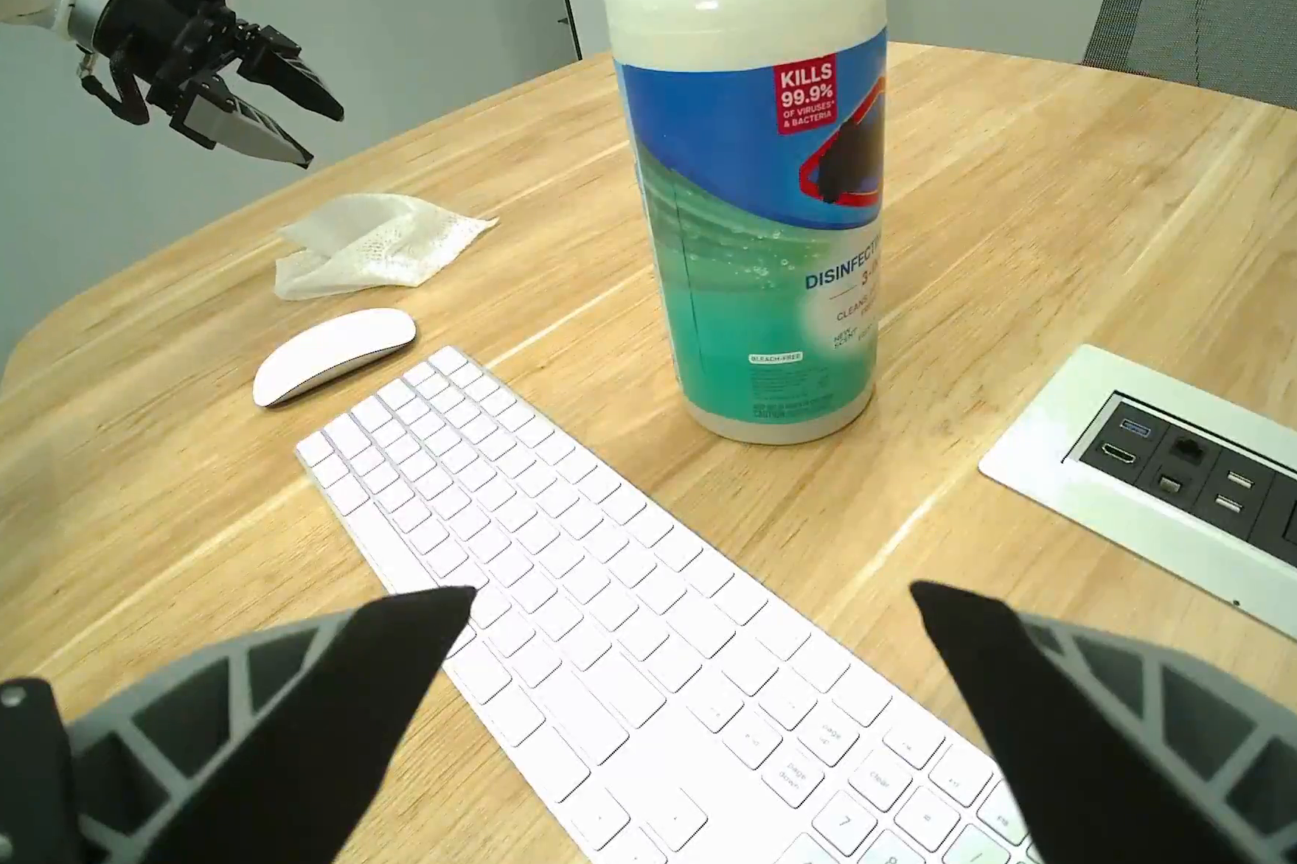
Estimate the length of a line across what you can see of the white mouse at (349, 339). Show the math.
True size ≈ 11.1 cm
Edge pixels: (253, 384), (407, 314)
Size in the image = √((407 - 253)² + (384 - 314)²) = 169 px
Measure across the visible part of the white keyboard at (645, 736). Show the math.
True size ≈ 11.4 cm
Edge pixels: (559, 820), (784, 604)
Size in the image = √((784 - 559)² + (820 - 604)²) = 312 px
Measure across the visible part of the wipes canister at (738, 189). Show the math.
True size ≈ 9.6 cm
Edge pixels: (642, 197), (881, 179)
Size in the image = √((881 - 642)² + (197 - 179)²) = 240 px
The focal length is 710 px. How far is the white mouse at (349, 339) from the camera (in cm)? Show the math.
Distance from the camera = focal length × true size / size in the image = 710 × 11.1 / 169 = 46.6 cm
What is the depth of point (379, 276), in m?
0.546
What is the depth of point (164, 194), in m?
1.616
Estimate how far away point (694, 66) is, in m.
0.239
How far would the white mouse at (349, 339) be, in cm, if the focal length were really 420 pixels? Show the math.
Distance from the camera = focal length × true size / size in the image = 420 × 11.1 / 169 = 27.6 cm
